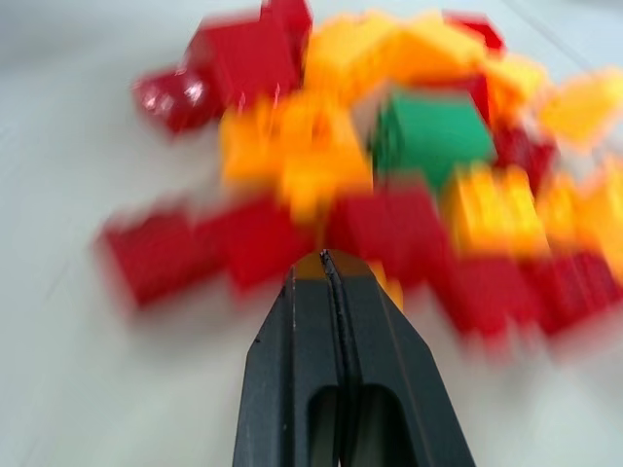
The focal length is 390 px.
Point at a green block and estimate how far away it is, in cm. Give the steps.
Location: (429, 135)
Endpoints: (371, 140), (493, 149)
Span in the image = √((493 - 371)² + (149 - 140)²) = 122 px
Real span ≈ 4.6 cm
Depth = focal length × real span / span in the image = 390 × 4.6 / 122 = 14.7 cm
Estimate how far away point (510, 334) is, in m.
0.112
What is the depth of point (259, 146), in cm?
13.0
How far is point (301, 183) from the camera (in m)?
0.122
